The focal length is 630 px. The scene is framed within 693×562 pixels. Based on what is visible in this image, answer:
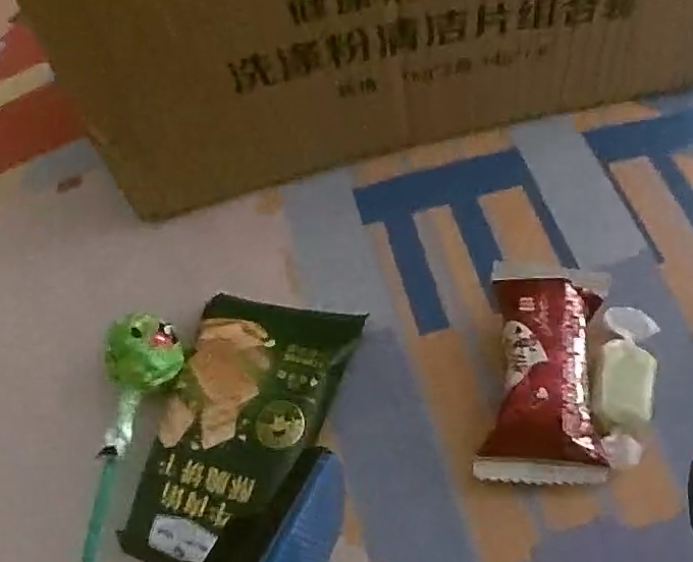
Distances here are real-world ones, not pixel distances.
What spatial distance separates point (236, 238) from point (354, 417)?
79 millimetres

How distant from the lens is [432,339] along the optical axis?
0.182m

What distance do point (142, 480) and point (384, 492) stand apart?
2.70 inches

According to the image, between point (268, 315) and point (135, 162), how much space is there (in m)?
0.068

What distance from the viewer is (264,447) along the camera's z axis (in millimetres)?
163

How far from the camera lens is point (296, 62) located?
179mm

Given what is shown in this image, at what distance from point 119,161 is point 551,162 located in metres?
0.149

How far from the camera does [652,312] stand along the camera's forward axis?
0.172 metres

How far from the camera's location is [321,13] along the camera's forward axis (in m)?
0.166

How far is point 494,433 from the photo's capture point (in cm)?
15.1

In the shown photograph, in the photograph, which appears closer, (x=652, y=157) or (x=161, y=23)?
(x=161, y=23)

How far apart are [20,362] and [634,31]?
0.810 feet

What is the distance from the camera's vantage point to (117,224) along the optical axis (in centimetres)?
23.3

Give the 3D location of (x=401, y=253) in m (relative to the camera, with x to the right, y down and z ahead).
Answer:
(0.017, -0.009, 0.201)

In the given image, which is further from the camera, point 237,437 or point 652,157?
point 652,157

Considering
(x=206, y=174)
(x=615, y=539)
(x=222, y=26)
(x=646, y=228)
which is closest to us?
(x=615, y=539)

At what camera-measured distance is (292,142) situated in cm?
20.7

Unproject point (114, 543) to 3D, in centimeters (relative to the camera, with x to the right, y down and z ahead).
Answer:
(-7.3, 7.5, 16.7)

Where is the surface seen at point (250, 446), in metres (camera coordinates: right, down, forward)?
(-0.027, 0.043, 0.164)

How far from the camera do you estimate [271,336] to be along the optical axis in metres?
0.183

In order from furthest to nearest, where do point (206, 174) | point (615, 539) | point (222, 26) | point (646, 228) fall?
point (206, 174)
point (646, 228)
point (222, 26)
point (615, 539)

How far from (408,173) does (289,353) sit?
0.080 m

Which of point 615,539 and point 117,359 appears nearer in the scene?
point 615,539
